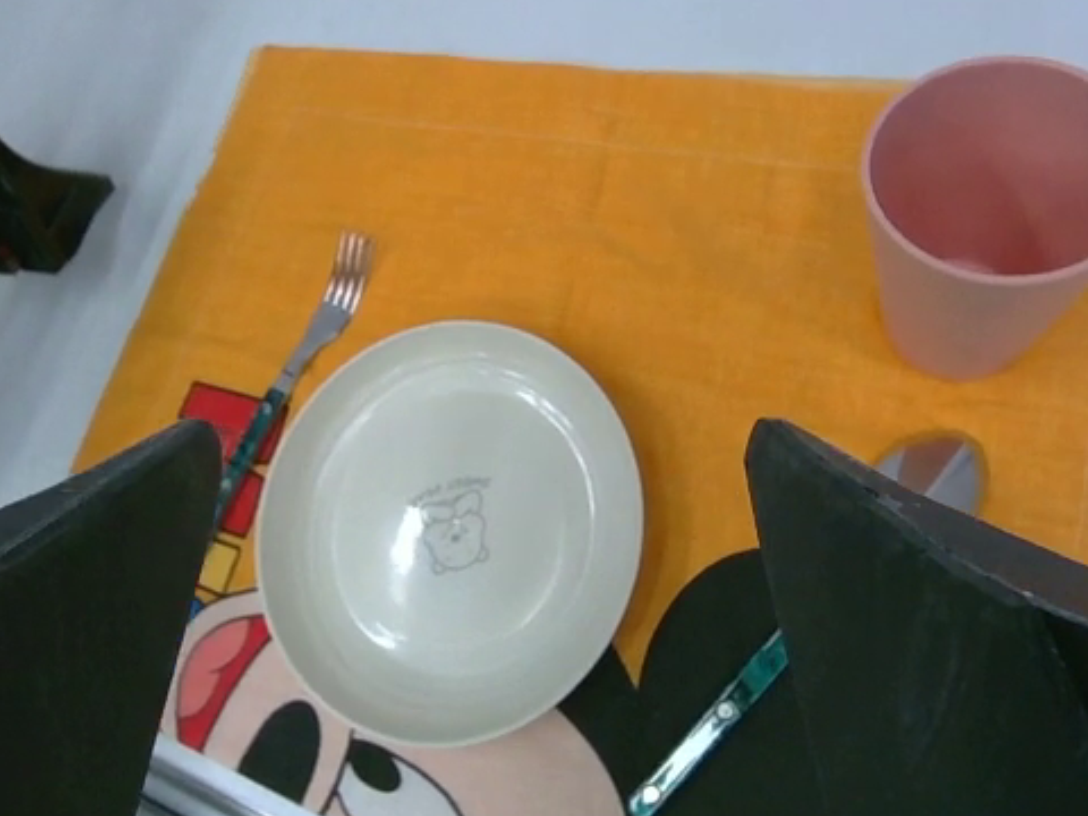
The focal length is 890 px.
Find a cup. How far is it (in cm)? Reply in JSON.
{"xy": [1009, 168], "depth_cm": 34.2}
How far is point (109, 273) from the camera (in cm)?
59.1
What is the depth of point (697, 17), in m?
0.506
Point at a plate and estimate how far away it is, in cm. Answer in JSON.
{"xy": [449, 531], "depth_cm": 43.8}
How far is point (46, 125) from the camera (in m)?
0.674
